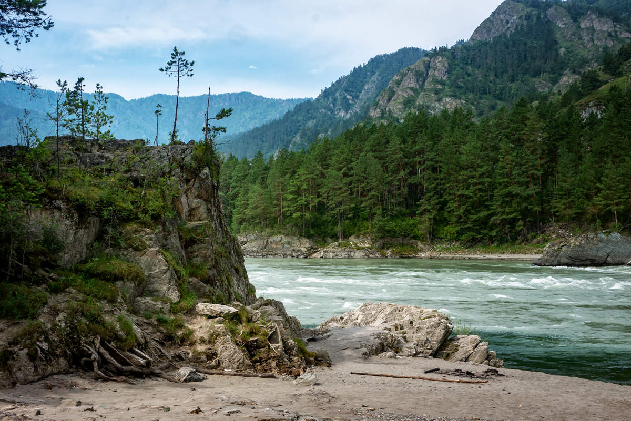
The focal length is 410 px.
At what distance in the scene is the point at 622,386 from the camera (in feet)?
33.0

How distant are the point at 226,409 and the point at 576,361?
1160cm

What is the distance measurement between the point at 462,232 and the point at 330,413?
6457cm

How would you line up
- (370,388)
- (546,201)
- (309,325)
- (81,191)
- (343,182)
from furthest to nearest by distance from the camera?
(343,182) > (546,201) > (309,325) > (81,191) > (370,388)

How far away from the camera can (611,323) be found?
1753 cm

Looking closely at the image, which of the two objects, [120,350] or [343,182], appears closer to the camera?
[120,350]

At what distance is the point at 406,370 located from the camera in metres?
10.6

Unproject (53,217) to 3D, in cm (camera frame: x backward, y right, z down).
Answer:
(-897, -573, 16)

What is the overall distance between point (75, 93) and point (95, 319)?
8.03 m

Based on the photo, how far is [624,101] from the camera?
222ft

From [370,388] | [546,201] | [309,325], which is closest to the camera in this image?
[370,388]

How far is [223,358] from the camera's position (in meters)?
8.80

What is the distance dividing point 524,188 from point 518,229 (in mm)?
6232

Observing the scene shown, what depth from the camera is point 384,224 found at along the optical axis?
223ft

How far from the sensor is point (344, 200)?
74.2 meters

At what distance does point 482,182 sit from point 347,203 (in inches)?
900

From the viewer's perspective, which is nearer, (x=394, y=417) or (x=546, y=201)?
(x=394, y=417)

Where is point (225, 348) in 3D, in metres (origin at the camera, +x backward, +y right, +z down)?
(-8.98, -1.96, 3.02)

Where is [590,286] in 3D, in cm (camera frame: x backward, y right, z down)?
(-2861, 1921, 532)

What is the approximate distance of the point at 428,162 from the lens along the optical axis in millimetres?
72250

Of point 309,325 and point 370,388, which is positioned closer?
point 370,388

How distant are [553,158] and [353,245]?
117 feet

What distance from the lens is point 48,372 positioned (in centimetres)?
657
